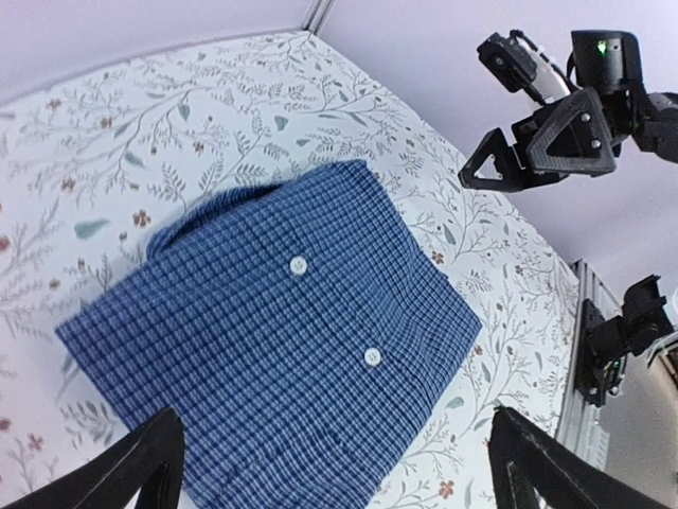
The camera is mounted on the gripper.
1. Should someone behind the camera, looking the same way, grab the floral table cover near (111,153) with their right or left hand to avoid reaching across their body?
left
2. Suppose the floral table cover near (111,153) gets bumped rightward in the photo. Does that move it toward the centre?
yes
